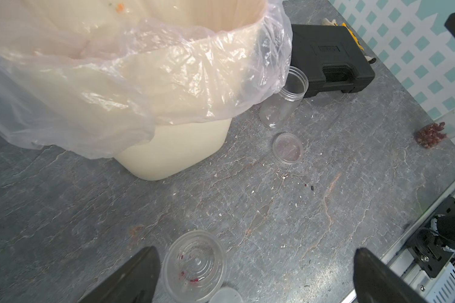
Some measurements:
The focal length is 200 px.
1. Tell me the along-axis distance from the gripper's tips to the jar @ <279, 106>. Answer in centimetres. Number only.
31.5
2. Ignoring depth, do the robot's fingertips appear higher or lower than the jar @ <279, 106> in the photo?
lower
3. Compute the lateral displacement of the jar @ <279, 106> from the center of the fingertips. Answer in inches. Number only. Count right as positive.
+1.8
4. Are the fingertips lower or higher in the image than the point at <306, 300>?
higher
